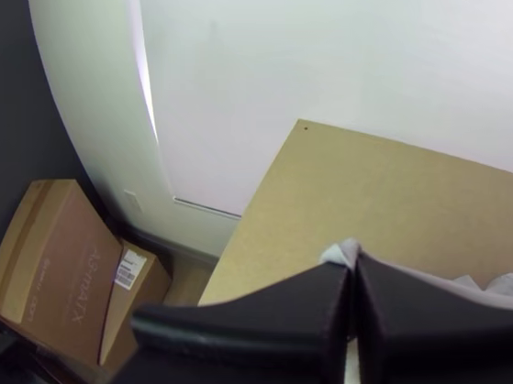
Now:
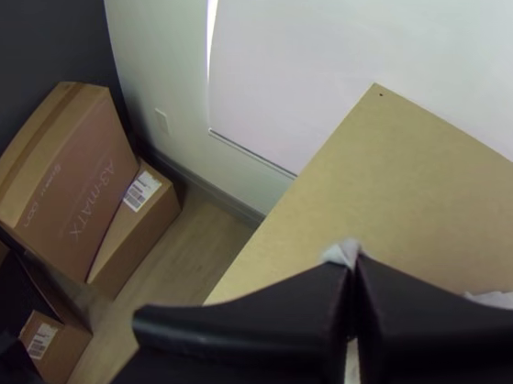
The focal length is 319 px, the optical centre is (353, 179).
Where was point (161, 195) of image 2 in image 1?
[149, 269]
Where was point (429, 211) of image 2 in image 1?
[366, 221]
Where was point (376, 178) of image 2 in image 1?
[310, 205]
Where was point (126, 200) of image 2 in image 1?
[117, 280]
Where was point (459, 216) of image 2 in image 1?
[397, 219]
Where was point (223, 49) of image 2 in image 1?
[165, 122]
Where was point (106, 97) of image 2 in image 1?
[76, 188]
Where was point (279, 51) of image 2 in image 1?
[212, 113]
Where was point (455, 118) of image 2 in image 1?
[380, 130]
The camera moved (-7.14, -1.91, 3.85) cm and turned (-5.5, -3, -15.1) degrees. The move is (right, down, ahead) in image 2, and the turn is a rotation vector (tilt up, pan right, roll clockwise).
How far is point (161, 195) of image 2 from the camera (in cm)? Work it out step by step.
In image 1: (149, 269)
Lens distortion: too large to triangulate
Depth by eye ~ 100.0 cm
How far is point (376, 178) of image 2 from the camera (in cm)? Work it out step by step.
In image 1: (310, 205)
Lens distortion: small
With the camera's turn undone = (310, 205) rotated by (5.5, 3, 15.1) degrees = (326, 165)
Parallax in x = 326 - 376 = -50 px
Pixels from centre = 326 - 353 = -27 px
Depth = (focal length * move right - pixels from centre * move ahead) / parallax = (319 * (-7.14) - (-27) * 3.85) / (-50) = (-2277.66 - (-103.95)) / (-50) = -2173.71 / (-50) = 43.5 cm
